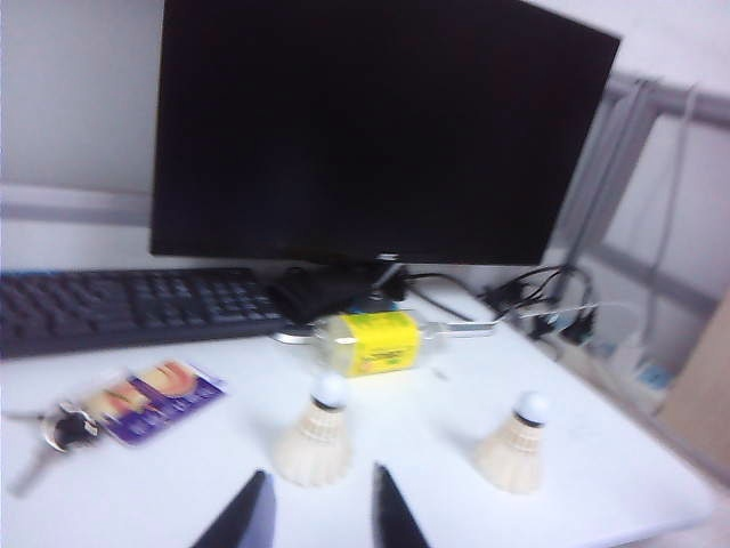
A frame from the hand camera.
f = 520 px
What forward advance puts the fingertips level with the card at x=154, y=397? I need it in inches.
10.8 in
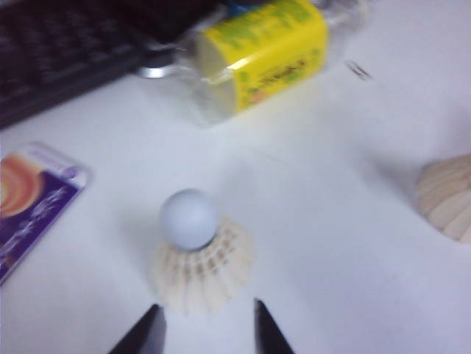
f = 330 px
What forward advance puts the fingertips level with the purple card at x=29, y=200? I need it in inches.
5.2 in
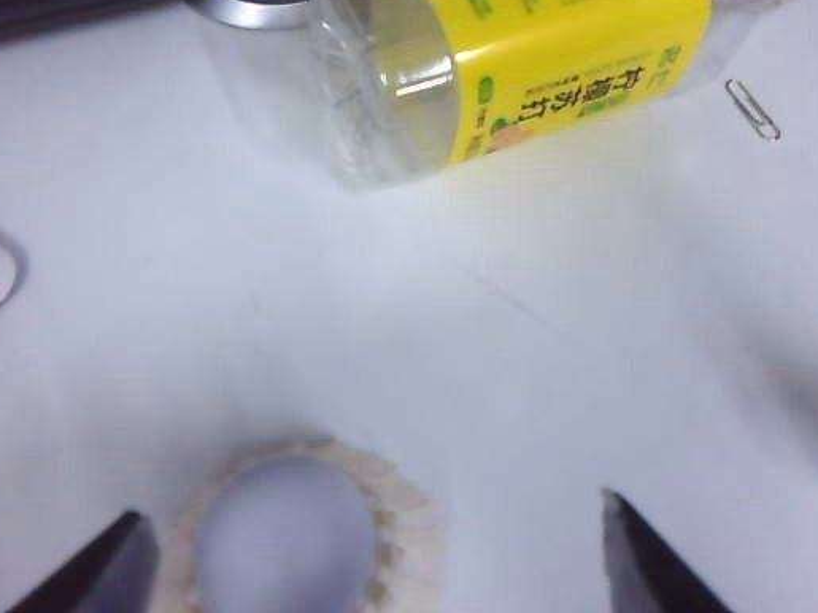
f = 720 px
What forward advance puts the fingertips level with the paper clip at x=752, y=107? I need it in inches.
7.4 in
